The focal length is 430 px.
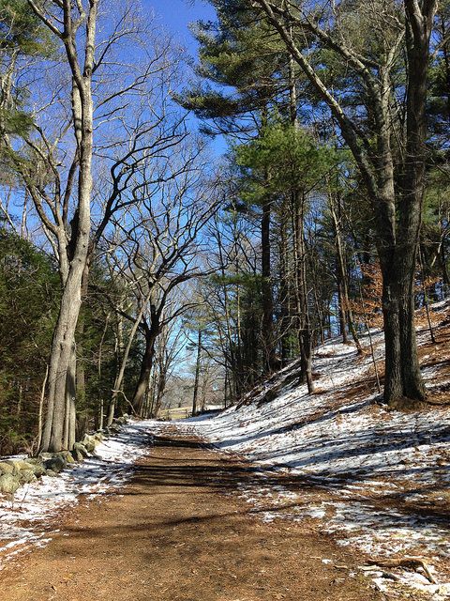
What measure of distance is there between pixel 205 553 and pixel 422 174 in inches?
271

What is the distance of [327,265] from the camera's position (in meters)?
26.1

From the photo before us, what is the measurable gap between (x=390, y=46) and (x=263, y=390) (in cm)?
1221

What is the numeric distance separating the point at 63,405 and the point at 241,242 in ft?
56.4

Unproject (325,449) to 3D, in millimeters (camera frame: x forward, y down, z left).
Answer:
(7203, 2495, -1692)

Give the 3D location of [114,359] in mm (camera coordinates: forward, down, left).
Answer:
(20844, 2847, 5352)

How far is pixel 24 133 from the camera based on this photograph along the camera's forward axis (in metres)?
8.95

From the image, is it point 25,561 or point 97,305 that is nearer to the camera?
point 25,561

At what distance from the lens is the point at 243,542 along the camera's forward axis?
3.52 m

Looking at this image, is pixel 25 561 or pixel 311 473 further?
pixel 311 473

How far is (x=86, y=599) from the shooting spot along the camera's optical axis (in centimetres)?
257

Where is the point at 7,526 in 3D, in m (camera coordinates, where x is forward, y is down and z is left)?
(3.90, 2.05, 1.98)

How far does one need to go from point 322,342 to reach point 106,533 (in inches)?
663

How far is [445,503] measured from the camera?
407cm

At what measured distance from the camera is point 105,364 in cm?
2128

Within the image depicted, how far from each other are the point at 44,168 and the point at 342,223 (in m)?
12.8

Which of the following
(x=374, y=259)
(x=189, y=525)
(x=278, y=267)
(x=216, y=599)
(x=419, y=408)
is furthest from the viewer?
(x=374, y=259)

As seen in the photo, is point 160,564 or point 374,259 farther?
point 374,259

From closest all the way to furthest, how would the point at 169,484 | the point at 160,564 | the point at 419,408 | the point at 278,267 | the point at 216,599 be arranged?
1. the point at 216,599
2. the point at 160,564
3. the point at 169,484
4. the point at 419,408
5. the point at 278,267

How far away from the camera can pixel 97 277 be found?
63.5 ft

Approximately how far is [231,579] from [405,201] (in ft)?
22.5

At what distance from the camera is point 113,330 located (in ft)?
68.2

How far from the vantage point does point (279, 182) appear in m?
11.3
